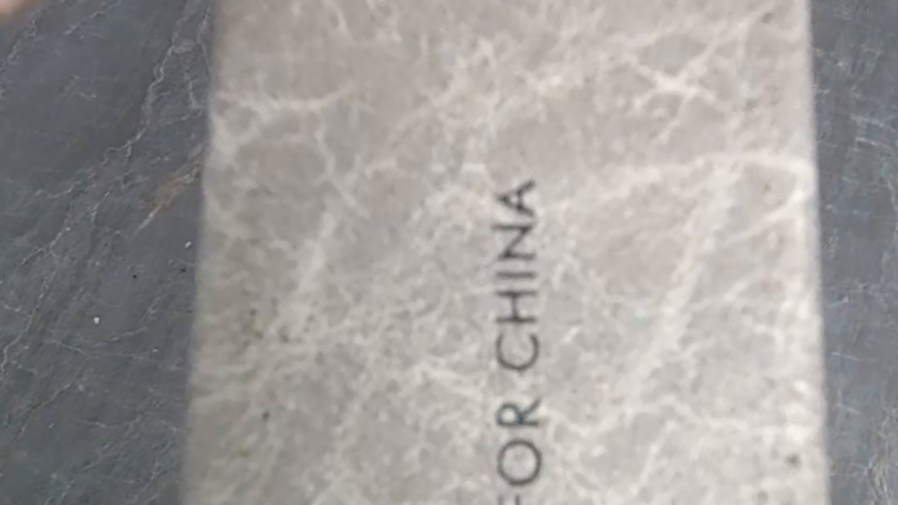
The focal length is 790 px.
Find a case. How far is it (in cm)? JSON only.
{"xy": [361, 383], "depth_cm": 7.9}
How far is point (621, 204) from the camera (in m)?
0.083
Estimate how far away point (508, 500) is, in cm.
7.7
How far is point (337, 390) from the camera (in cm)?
7.9
